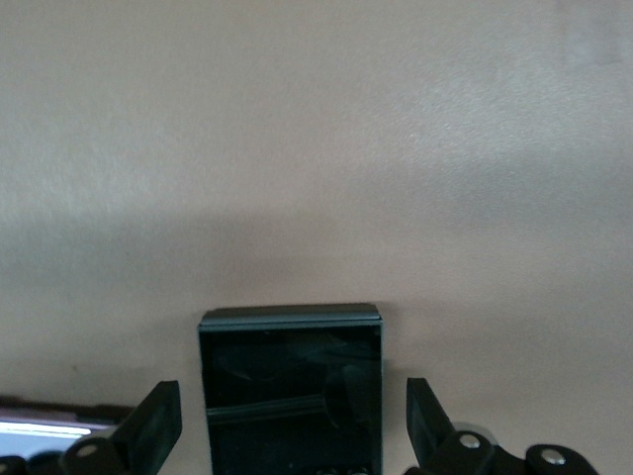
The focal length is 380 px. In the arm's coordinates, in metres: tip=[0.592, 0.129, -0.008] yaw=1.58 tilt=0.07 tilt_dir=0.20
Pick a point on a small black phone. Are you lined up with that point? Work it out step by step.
Small black phone: at (291, 385)
Spot straight below the gripper: (295, 386)
Error right in the picture ~ -0.001 m
Error up in the picture ~ 0.007 m
Picture right, in the arm's axes = (cos(yaw), sin(yaw)) = (cos(1.58), sin(1.58)) = (-0.009, 1.000)
Picture up, in the arm's axes = (-sin(yaw), cos(yaw)) = (-1.000, -0.009)
Move = error right * picture right + error up * picture up = -0.001 * (-0.009, 1.000) + 0.007 * (-1.000, -0.009) = (-0.007, -0.001) m
New position = tip + move = (0.592, 0.129) + (-0.007, -0.001) = (0.585, 0.128) m
Distance to move = sqrt((-0.007)**2 + (-0.001)**2) = 0.007 m
Lined up (within 0.02 m)? 0.007 < 0.02, so yes
